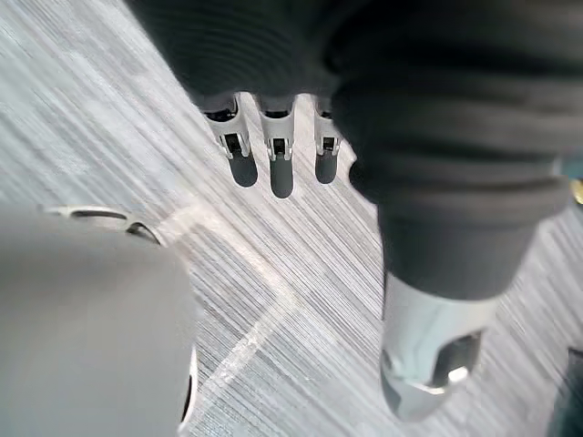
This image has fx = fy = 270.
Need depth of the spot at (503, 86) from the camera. 1.8 inches or so.
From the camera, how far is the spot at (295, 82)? The camera is 2.8 inches from the spot at (295, 82).
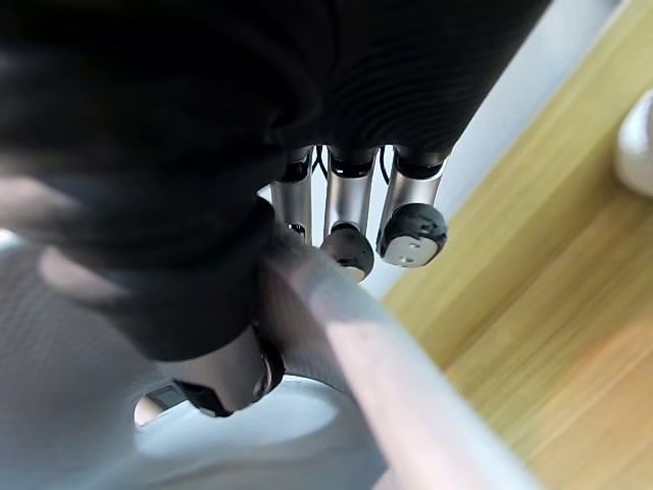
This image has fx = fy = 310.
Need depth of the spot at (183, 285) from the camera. 2.1 inches or so.
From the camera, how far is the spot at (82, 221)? The camera is 1.7 inches from the spot at (82, 221).
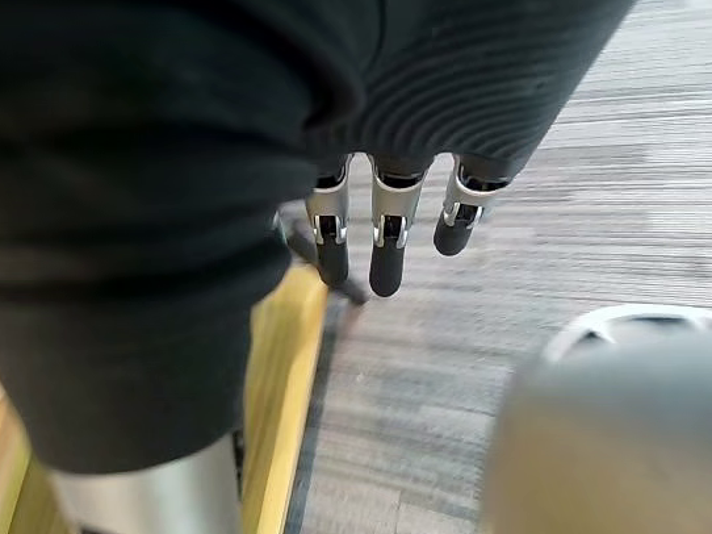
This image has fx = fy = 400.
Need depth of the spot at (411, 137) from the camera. 2.9 inches or so.
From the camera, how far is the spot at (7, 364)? The camera is 1.8 inches from the spot at (7, 364).
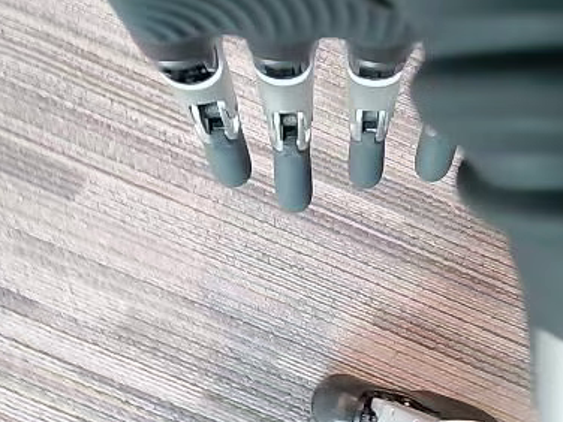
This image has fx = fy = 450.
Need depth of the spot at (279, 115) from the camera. 6.1 inches or so.
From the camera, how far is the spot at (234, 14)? The camera is 3.3 inches from the spot at (234, 14).
